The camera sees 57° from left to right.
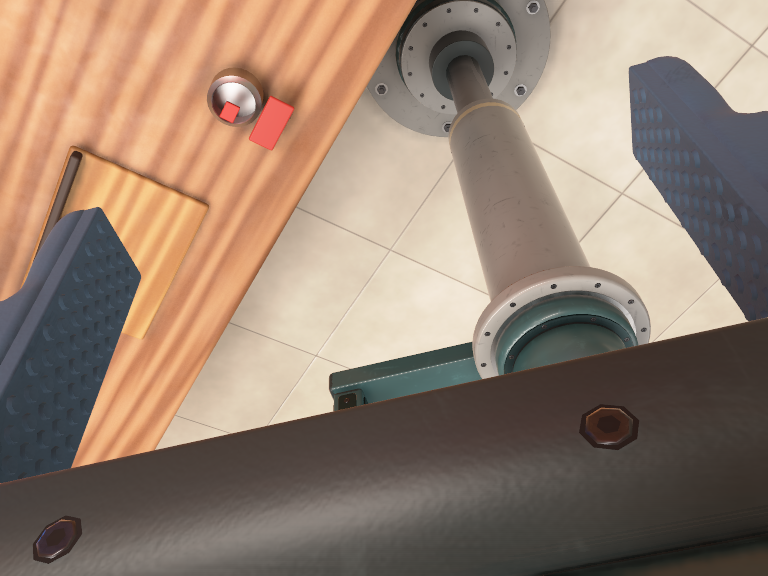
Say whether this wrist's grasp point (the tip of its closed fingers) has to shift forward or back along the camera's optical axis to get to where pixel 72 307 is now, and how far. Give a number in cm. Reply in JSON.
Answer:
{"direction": "back", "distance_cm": 1.9}

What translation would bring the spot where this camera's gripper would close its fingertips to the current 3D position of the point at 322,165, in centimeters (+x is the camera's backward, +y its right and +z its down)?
(-144.9, -13.4, -25.2)

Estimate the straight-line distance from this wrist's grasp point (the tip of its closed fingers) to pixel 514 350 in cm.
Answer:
55.3

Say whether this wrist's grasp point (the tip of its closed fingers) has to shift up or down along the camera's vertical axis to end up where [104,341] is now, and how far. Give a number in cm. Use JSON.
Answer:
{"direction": "down", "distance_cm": 3.4}

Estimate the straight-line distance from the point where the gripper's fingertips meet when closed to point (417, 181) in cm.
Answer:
150.4

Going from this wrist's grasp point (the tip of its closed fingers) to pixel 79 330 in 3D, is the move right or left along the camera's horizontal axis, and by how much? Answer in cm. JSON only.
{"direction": "left", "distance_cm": 5.3}

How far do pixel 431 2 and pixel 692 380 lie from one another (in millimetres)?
1370

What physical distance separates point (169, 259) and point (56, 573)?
0.780 meters

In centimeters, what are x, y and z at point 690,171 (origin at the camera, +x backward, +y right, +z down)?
(-11.7, 5.0, -1.9)

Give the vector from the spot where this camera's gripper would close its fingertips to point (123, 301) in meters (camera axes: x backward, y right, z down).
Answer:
(0.001, -0.051, 0.026)

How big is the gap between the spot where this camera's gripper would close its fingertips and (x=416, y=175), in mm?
1496

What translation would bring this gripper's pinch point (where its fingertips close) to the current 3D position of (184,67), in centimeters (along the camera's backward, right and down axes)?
(-53.4, -18.8, -18.9)

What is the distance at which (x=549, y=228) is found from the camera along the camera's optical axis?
2.582 ft

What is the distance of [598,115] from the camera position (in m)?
1.557

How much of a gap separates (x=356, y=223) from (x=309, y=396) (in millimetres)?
602

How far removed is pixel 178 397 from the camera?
957 mm

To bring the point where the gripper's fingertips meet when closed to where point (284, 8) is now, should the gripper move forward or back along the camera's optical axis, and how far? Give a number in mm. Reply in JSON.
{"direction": "forward", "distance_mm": 505}

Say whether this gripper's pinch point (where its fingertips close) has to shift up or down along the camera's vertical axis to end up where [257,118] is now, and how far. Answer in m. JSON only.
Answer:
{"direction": "up", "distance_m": 0.148}

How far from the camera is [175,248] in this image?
2.629 ft

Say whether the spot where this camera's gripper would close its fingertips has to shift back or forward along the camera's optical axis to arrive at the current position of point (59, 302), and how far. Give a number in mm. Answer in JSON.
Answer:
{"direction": "back", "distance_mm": 23}
